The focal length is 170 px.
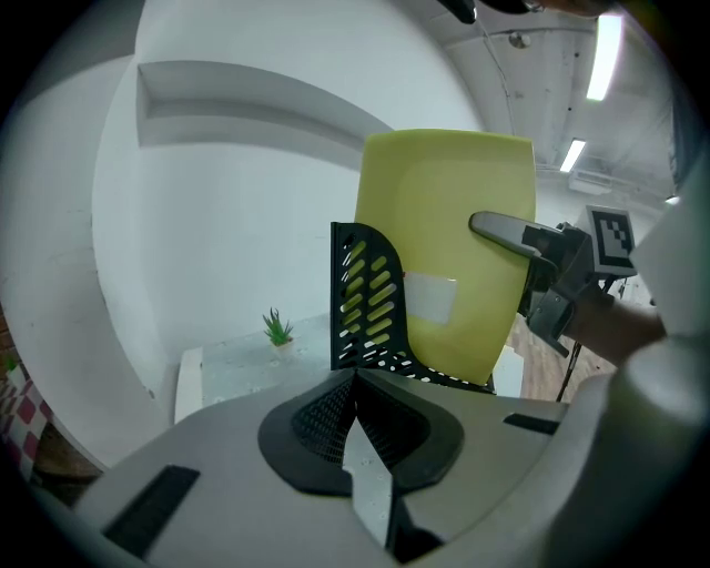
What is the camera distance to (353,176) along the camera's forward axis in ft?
2.022

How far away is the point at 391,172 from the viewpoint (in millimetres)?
201

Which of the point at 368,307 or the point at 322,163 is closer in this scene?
the point at 368,307

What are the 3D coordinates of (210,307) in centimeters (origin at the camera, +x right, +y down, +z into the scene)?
(-40.3, 5.8, 38.3)

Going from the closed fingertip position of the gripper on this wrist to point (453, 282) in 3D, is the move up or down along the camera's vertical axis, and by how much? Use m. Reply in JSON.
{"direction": "up", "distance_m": 0.059}

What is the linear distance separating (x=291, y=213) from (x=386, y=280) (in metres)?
0.438

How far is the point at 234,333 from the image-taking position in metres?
0.435

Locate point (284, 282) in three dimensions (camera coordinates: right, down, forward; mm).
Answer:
(-227, -16, 524)

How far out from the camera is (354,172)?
2.016 feet

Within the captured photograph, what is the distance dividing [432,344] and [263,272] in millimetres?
481

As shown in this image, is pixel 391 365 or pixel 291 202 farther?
pixel 291 202

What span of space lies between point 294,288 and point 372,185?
0.431 meters

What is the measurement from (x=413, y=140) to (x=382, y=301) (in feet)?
0.733

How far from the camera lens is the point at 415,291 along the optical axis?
205 millimetres

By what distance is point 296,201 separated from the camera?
1.623ft

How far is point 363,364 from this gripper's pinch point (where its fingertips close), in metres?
0.166

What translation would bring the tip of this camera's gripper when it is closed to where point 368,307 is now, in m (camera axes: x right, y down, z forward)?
(0.013, -0.025, 0.120)

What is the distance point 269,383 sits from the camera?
0.990 feet

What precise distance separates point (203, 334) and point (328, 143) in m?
0.764

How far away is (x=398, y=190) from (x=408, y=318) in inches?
6.87

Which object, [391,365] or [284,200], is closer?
[391,365]

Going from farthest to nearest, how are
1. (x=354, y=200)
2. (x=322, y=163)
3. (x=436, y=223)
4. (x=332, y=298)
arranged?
(x=354, y=200), (x=322, y=163), (x=332, y=298), (x=436, y=223)

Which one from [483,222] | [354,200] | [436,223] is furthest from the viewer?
[354,200]

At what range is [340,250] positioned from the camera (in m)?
0.234

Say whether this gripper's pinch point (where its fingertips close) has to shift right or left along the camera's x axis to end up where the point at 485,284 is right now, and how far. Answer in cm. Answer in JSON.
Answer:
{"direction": "right", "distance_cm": 14.3}

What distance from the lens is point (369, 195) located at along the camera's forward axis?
224 millimetres

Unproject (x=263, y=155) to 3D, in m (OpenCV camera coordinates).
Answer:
(-0.270, -0.394, 0.388)
